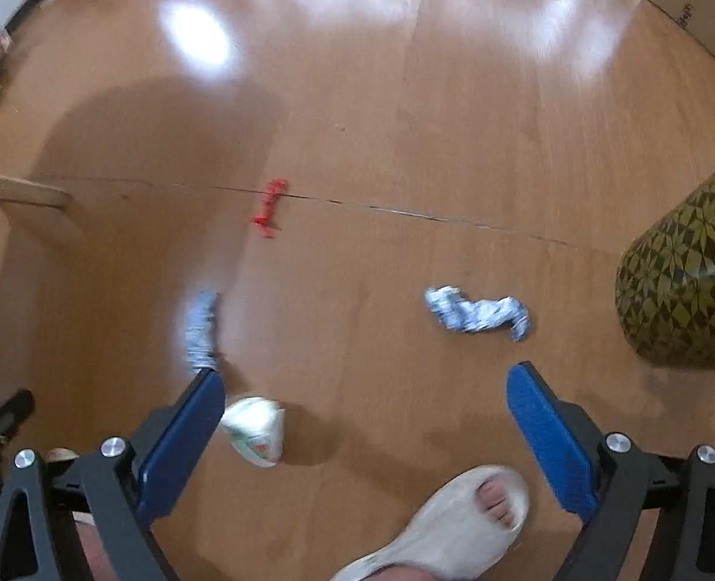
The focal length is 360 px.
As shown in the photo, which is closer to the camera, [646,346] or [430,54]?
[646,346]

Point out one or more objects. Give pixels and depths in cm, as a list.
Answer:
- crumpled blue-white wrapper [475, 313]: 36.3 cm
- wooden floor [424, 122]: 43.5 cm
- red scrap [266, 210]: 43.1 cm
- white cup [256, 429]: 32.4 cm

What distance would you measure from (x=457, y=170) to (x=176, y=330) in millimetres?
407

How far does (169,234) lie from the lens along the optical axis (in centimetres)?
44.3

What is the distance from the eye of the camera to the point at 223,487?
37.2 centimetres

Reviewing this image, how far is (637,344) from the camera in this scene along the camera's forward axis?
0.335 metres

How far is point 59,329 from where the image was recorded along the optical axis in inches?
17.29

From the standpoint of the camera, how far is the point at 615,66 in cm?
42.9

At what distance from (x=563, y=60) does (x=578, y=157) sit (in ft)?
0.686

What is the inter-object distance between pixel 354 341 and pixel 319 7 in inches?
23.16

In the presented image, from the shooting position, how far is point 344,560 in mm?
342

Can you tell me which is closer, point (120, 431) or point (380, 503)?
point (380, 503)

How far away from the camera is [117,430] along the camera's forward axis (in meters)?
0.398

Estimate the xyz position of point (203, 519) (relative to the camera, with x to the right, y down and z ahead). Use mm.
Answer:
(-199, 297, 365)

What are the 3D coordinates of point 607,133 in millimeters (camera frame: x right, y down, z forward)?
(375, -230, 406)

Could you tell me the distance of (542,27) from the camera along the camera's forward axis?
0.457 m

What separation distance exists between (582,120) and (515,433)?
0.445 m

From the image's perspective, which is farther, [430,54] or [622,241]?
[430,54]
